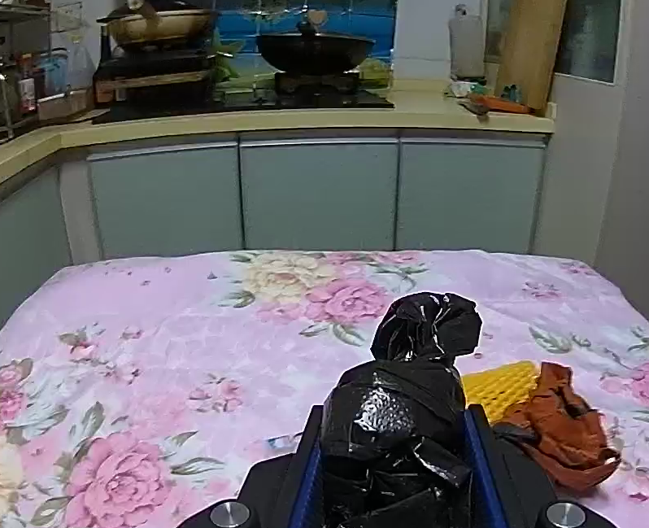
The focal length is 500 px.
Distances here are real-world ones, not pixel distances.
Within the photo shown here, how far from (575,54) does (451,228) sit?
53.4 cm

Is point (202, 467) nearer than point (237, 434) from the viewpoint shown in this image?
Yes

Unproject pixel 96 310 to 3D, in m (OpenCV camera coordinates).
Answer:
(-0.223, 0.041, 0.451)

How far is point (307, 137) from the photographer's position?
1101 millimetres

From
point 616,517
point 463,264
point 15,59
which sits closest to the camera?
point 616,517

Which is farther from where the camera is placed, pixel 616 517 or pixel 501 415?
pixel 501 415

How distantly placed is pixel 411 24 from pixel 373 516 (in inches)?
65.77

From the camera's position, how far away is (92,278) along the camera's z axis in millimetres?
502

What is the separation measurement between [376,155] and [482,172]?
266 millimetres

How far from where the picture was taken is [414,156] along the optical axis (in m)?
1.134

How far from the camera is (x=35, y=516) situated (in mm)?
245

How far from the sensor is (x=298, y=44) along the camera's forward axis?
113.0 cm

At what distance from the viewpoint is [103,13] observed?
1.367 metres

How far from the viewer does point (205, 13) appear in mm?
1172

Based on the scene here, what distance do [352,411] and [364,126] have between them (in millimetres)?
1060

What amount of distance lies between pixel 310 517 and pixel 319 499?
0.010 m

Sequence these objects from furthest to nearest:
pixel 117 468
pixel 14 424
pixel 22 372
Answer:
pixel 22 372 → pixel 14 424 → pixel 117 468

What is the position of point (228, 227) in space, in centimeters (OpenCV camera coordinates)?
(-22.6, -8.6, 115.9)

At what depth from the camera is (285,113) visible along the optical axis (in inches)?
42.54

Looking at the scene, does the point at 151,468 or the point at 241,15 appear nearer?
the point at 151,468

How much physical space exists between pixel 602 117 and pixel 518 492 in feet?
3.484

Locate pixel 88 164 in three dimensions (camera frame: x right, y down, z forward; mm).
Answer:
(-553, -234, 1062)

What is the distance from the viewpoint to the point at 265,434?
0.321 meters
